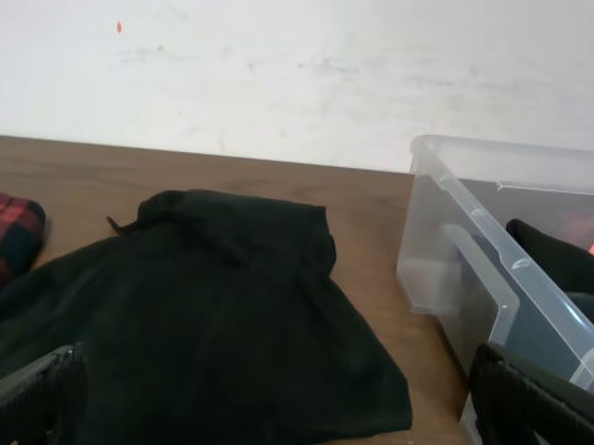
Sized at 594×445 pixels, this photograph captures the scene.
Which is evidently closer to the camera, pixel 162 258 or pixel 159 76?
pixel 162 258

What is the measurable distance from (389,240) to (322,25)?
29.6cm

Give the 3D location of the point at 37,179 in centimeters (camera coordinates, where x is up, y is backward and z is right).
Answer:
(5.3, -47.6, -32.2)

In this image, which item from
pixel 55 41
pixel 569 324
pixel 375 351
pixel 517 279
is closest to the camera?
pixel 569 324

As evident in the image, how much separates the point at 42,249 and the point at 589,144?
30.28 inches

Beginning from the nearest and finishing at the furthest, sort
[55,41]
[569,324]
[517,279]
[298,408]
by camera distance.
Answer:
[569,324]
[517,279]
[298,408]
[55,41]

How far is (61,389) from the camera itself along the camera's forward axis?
8.5 cm

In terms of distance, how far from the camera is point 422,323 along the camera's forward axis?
0.36m

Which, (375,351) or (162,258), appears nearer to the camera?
(375,351)

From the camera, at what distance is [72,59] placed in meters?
0.53

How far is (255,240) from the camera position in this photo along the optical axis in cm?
35.6

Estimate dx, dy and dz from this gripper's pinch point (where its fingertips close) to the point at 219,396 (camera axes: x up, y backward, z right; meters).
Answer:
(-0.068, -0.138, -0.039)

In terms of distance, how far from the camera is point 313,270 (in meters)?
0.34

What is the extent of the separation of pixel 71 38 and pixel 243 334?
48.4 cm

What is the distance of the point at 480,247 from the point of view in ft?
0.88

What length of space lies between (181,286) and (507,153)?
1.028 ft

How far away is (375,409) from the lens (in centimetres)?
25.7

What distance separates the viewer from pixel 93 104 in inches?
22.06

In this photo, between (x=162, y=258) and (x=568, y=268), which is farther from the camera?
(x=568, y=268)

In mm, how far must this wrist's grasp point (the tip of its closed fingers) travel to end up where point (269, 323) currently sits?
190

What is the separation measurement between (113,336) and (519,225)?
363 millimetres

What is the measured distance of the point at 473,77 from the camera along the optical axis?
0.58m

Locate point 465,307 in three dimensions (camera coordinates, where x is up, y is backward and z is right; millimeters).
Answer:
(-62, -301, 123)

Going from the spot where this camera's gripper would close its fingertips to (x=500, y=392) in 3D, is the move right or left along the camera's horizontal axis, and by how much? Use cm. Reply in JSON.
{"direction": "right", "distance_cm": 4.6}

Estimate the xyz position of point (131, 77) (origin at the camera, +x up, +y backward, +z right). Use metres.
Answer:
(0.203, -0.546, -0.231)

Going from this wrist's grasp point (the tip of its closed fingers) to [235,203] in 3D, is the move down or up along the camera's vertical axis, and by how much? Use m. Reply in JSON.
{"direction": "up", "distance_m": 0.054}

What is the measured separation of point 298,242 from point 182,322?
0.14 meters
